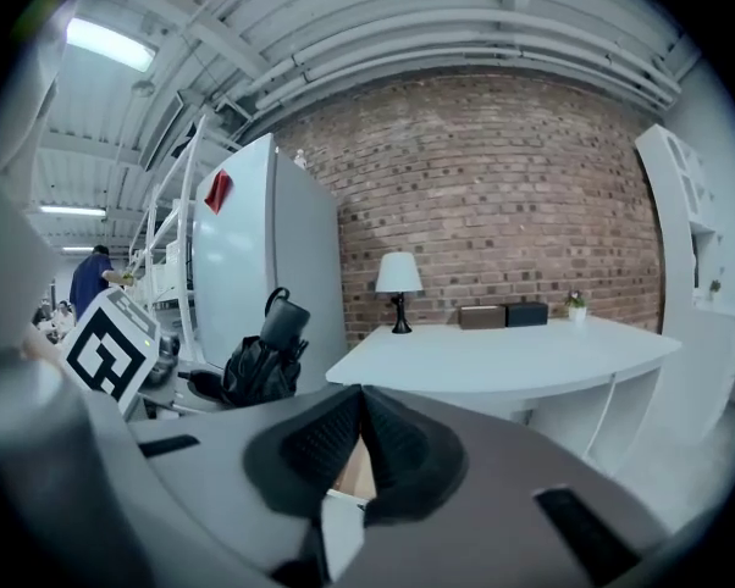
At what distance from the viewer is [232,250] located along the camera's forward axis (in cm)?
52.6

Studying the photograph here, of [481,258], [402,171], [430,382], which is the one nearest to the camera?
[430,382]

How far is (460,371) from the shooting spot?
17.17 inches

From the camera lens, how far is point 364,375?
46.4 cm

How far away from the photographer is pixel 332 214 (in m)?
0.938

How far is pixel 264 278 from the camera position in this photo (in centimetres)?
49.2

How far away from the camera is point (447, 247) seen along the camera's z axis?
89.0cm

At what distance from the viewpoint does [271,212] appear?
0.509 meters

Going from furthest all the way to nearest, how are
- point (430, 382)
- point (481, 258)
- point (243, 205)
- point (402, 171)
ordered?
point (402, 171) → point (481, 258) → point (243, 205) → point (430, 382)

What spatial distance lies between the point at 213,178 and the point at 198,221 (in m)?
0.195

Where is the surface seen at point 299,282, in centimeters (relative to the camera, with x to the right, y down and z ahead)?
(-24.8, -4.2, 65.0)

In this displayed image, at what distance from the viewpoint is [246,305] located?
20.51 inches

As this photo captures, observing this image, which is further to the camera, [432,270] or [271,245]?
[432,270]

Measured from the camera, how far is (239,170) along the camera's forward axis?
50.0 centimetres

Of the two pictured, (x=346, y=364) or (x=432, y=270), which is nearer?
(x=346, y=364)

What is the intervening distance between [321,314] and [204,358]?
598mm

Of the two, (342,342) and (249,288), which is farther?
(342,342)

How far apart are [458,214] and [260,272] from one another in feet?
3.067

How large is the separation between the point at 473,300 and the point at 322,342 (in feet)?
2.503

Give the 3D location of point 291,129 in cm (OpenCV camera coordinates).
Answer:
(-62.3, -135.3, 114.7)

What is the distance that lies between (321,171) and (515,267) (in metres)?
1.297

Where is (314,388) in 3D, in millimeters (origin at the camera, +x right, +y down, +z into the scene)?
(-217, 389, 692)

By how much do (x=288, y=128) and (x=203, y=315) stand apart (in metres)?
1.569
